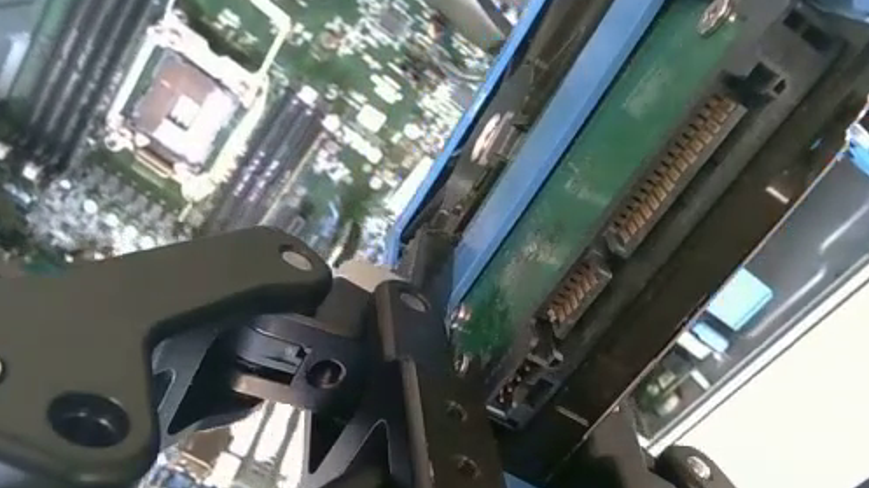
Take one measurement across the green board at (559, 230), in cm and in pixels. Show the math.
True size ≈ 6.1 cm
Endpoints: (472, 357), (696, 32)
Size in pixels = √((696 - 472)² + (357 - 32)²) = 395 px
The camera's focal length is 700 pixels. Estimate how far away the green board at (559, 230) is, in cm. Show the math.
Distance from the camera = focal length × true size / size in pixels = 700 × 6.1 / 395 = 10.8 cm
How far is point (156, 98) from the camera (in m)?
0.434
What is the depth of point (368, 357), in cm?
10.9
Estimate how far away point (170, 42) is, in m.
0.416
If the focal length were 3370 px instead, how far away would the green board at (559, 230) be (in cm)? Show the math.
Distance from the camera = focal length × true size / size in pixels = 3370 × 6.1 / 395 = 52.0 cm
